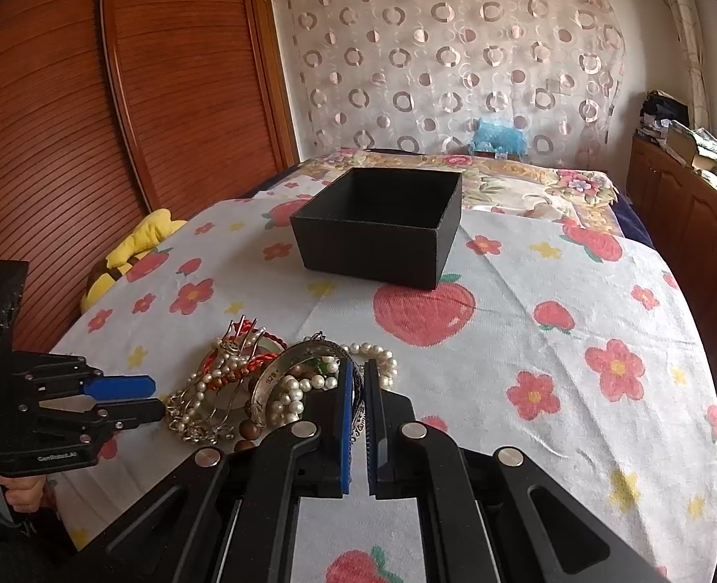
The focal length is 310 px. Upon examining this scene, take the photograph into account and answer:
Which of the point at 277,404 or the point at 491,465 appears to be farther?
the point at 277,404

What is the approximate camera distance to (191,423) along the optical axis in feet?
0.537

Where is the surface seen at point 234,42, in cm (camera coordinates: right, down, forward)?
(-50.8, -102.2, 88.3)

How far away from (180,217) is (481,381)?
1057 mm

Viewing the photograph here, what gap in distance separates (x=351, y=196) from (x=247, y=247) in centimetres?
13.6

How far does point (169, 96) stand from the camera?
0.731 m

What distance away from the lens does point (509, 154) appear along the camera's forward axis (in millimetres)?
1612

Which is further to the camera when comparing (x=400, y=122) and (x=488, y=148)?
(x=400, y=122)

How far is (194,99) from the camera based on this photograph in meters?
0.831

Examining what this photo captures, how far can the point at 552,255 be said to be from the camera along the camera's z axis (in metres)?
0.259

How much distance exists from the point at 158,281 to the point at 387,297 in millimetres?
284

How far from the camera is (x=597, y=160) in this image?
4.698 feet

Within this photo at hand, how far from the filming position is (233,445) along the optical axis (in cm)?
16.0

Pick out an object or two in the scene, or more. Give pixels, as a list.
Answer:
- wooden cabinet [701, 215]
- silver cuff bangle [290, 371]

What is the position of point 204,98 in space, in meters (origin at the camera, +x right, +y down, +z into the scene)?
(-0.565, -0.712, 0.868)

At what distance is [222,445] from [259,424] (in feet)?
0.113

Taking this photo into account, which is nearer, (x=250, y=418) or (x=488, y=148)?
(x=250, y=418)

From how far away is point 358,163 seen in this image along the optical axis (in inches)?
52.53
